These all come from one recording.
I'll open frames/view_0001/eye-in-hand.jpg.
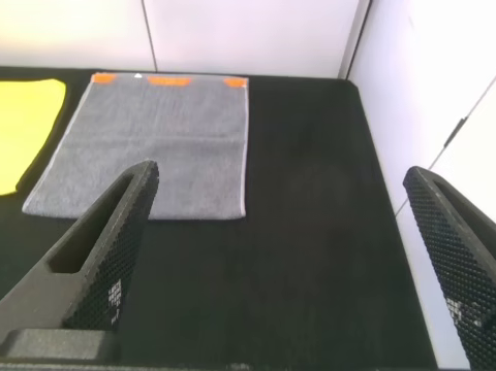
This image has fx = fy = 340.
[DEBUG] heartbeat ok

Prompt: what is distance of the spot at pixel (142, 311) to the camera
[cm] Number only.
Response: 41.7

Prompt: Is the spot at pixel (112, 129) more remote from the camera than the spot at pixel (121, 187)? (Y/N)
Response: Y.

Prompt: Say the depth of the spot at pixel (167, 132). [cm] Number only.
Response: 61.6

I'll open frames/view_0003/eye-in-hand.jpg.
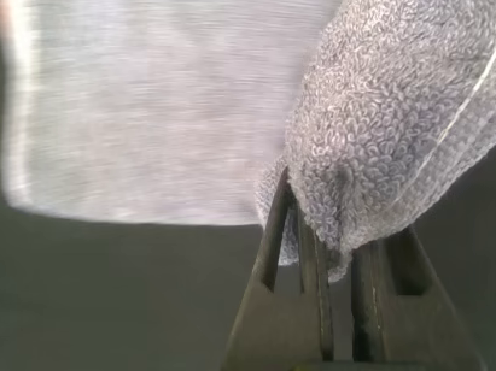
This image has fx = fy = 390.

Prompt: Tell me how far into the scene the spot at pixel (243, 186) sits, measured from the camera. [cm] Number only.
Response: 22.7

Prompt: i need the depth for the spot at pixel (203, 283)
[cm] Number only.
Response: 24.7

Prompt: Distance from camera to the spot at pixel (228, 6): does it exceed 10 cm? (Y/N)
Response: Y.

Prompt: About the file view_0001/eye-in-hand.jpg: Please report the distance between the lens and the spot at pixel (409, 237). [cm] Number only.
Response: 47.0

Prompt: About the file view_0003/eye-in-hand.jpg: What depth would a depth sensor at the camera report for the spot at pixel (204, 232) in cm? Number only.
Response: 23.8

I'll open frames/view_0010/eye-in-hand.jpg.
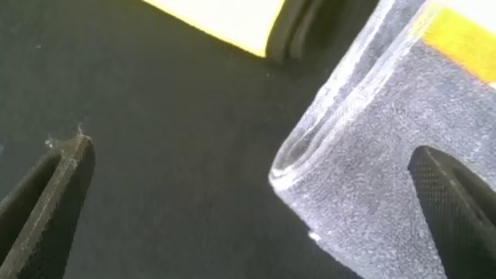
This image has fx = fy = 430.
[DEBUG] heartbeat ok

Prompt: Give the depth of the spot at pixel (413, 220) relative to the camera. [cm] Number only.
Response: 19.1

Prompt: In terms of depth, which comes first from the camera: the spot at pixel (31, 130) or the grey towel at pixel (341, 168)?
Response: grey towel at pixel (341, 168)

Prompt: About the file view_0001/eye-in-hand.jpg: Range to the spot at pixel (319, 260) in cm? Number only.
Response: 46.6

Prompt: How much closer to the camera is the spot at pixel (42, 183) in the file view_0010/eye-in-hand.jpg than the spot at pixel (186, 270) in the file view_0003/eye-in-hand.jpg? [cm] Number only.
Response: 14.7

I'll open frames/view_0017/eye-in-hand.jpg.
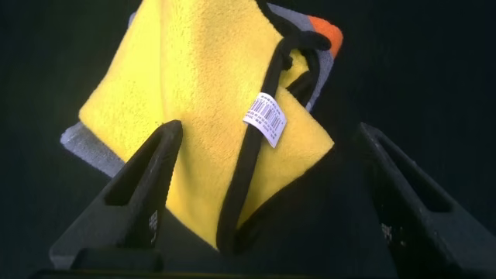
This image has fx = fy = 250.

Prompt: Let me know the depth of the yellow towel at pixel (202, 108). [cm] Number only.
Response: 13.6

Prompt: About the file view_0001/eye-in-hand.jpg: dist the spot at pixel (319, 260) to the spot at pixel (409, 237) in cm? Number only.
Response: 13.3

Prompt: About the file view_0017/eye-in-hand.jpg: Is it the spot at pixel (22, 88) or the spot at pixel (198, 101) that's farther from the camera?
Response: spot at pixel (22, 88)

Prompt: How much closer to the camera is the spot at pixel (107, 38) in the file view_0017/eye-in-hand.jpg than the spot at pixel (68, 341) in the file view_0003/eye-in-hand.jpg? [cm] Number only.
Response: 3.6

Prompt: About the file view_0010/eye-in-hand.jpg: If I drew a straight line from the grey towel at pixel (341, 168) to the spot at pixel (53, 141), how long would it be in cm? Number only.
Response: 18.1

